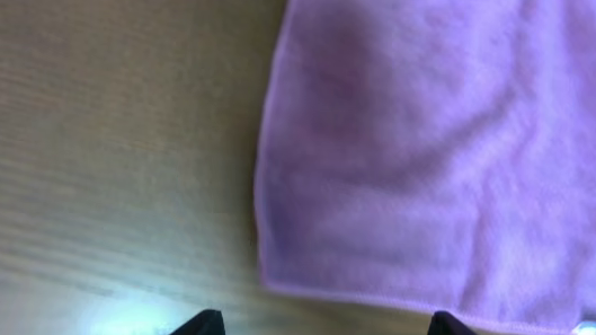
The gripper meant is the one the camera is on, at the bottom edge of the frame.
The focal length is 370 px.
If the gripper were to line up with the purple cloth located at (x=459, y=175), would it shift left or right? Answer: Right.
